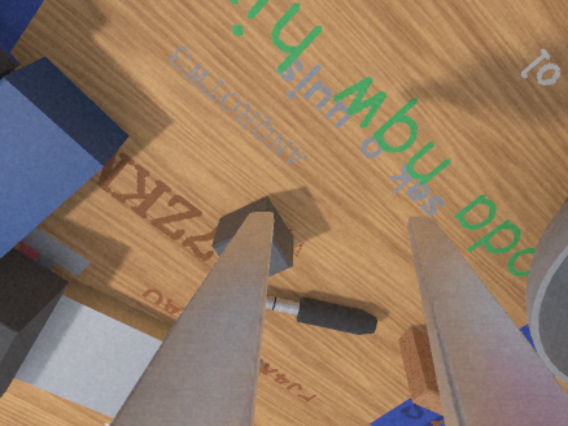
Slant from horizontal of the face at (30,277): 90 degrees
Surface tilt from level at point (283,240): 89 degrees
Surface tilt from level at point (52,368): 0 degrees
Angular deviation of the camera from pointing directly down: 31 degrees
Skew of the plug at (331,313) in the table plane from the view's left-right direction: 15 degrees
